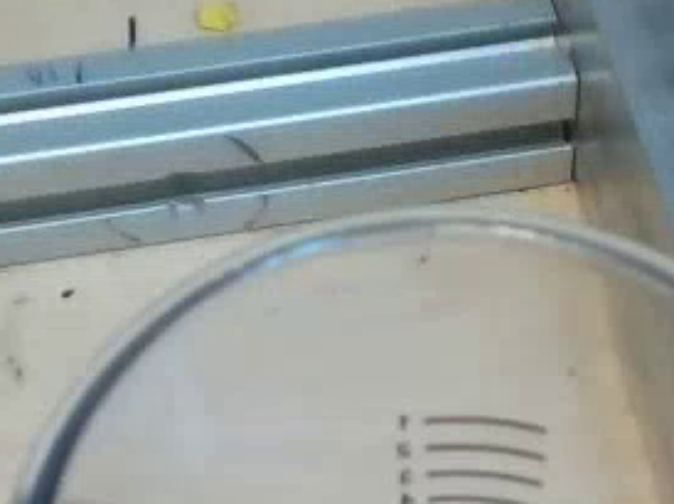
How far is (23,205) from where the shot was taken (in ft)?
0.992

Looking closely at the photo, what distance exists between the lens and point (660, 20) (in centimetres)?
27.2

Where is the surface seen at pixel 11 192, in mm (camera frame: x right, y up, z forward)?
(-64, 12, 296)

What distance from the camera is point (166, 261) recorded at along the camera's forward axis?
30.8cm

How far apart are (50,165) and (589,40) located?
10.6 cm

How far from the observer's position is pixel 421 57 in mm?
301

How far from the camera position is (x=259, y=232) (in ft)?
1.025

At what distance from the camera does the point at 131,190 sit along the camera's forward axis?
0.303 meters

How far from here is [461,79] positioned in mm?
296

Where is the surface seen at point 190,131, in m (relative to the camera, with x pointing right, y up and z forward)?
(-0.028, 0.023, 0.291)

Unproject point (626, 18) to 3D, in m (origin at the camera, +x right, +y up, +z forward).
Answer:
(0.053, 0.043, 0.274)

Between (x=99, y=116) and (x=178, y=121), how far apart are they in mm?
16

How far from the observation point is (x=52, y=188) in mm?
296

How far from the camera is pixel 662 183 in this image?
0.245 m
